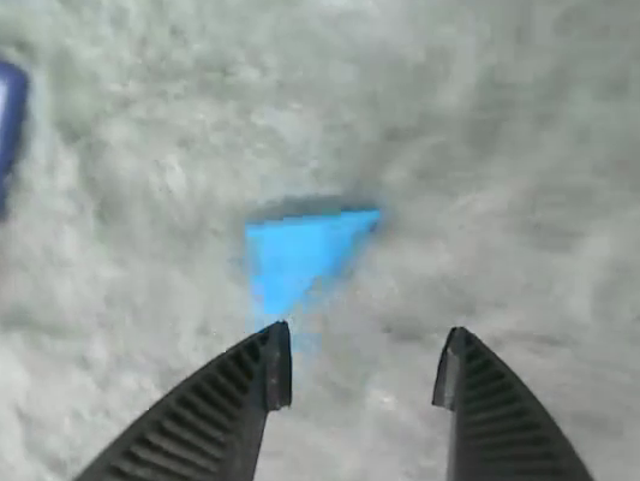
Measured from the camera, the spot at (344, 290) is 15.1 cm away.
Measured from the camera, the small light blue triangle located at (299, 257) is 14.6 cm away.
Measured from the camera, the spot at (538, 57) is 12.3 cm away.
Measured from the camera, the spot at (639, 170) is 13.4 cm away.
